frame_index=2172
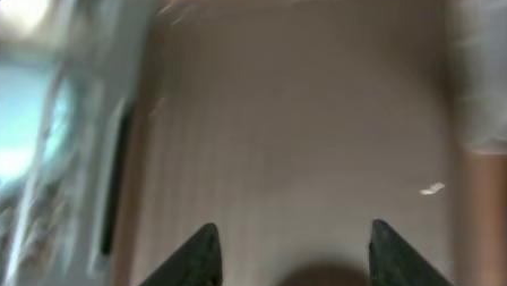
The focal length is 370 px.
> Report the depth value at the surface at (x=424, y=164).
About 27.2 cm.
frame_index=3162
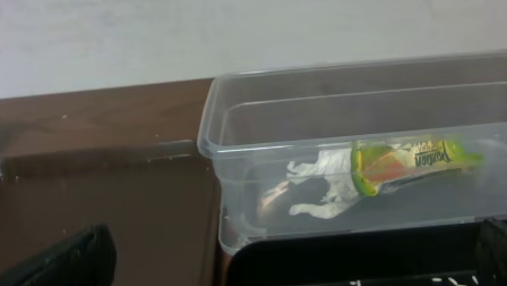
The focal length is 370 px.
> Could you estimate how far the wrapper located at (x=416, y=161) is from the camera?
Somewhere near 26.3 cm.
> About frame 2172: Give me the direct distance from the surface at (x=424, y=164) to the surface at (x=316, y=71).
They're about 12.0 cm apart.
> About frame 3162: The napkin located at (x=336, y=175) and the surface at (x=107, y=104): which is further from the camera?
My answer is the surface at (x=107, y=104).
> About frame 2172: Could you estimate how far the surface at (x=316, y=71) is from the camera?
That's 32.0 cm.
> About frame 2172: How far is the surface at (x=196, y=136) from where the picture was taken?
The camera is 35.8 cm from the surface at (x=196, y=136).
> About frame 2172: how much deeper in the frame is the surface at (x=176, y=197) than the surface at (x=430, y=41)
6.9 cm behind.
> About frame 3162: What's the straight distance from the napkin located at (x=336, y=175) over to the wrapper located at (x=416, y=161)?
It's about 5.9 cm.
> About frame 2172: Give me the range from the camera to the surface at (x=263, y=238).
31.3 cm from the camera.
